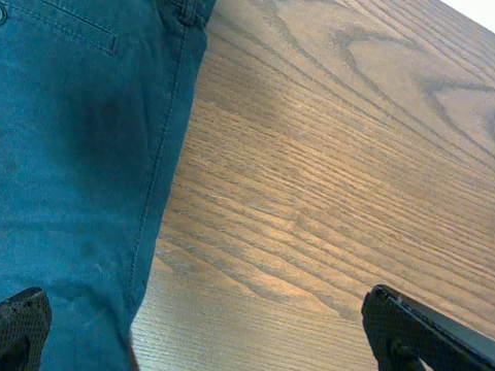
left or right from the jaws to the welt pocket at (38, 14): left
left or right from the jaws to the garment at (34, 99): left
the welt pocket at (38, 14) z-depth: 20cm
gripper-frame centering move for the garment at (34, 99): left 10cm, then up 3cm
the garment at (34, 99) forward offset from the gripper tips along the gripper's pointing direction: 12cm
